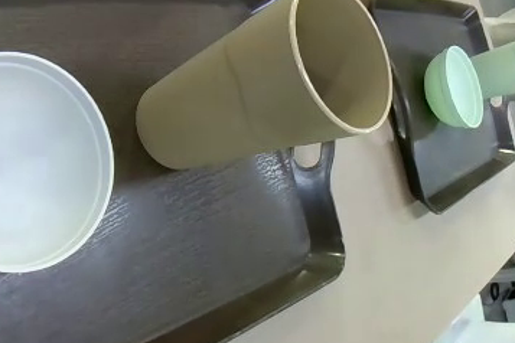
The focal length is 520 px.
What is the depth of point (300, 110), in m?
0.275
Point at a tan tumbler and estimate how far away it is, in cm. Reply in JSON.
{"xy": [299, 77], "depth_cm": 26.0}
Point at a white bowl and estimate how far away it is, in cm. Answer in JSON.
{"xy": [10, 146], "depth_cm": 28.1}
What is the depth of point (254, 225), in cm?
47.7
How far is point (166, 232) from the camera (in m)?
0.395
